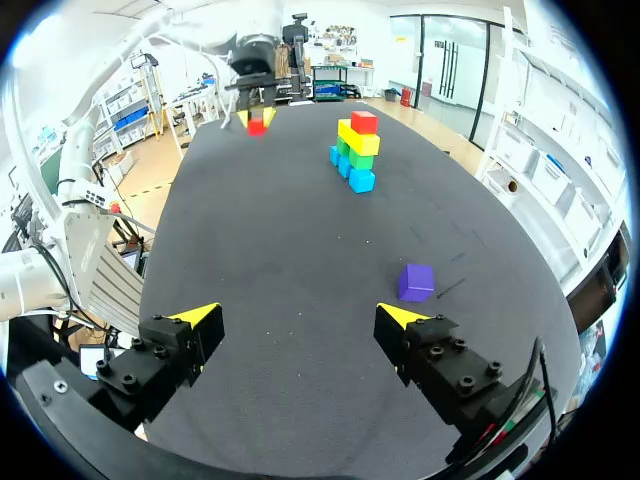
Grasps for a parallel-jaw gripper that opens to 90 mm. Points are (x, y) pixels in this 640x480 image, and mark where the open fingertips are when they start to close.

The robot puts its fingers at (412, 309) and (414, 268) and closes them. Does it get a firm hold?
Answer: Yes

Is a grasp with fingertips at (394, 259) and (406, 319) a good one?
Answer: Yes

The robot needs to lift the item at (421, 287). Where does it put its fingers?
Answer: [[403, 262], [409, 315]]

